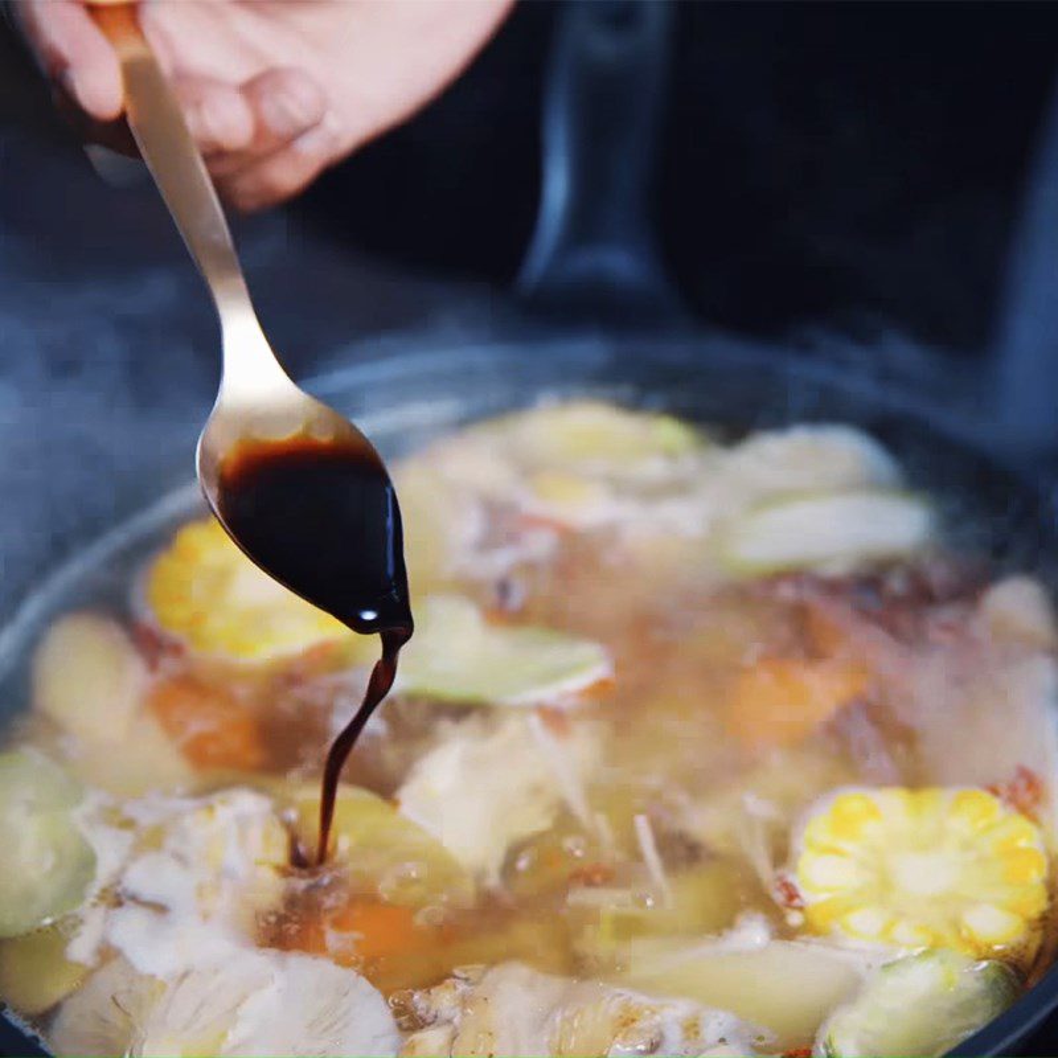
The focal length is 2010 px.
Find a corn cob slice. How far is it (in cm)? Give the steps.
Position in the image: (923, 869)
Edges: (799, 853), (1045, 888)
Size in the image = sqrt((1045 - 799)**2 + (888 - 853)**2) = 248 px
Physical size ~ 4.9 cm
Distance from the camera = focal length * physical size / size in the image = 2010 * 4.9 / 248 = 39.7 cm
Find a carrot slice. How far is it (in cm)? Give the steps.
Position in the image: (364, 933)
Edges: (290, 938), (437, 931)
Size in the image = sqrt((437 - 290)**2 + (938 - 931)**2) = 147 px
Physical size ~ 2.8 cm
Distance from the camera = focal length * physical size / size in the image = 2010 * 2.8 / 147 = 38.3 cm
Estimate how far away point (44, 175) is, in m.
0.503
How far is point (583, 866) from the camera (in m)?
0.402
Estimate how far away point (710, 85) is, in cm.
60.9
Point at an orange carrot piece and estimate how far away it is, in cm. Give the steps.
Position in the image: (790, 698)
Edges: (725, 718), (866, 673)
Size in the image = sqrt((866 - 725)**2 + (718 - 673)**2) = 148 px
Physical size ~ 3.2 cm
Distance from the camera = focal length * physical size / size in the image = 2010 * 3.2 / 148 = 43.5 cm
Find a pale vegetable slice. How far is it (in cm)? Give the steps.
Position in the image: (751, 983)
Edges: (630, 967), (852, 993)
Size in the image = sqrt((852 - 630)**2 + (993 - 967)**2) = 224 px
Physical size ~ 4.2 cm
Distance from the camera = focal length * physical size / size in the image = 2010 * 4.2 / 224 = 37.7 cm
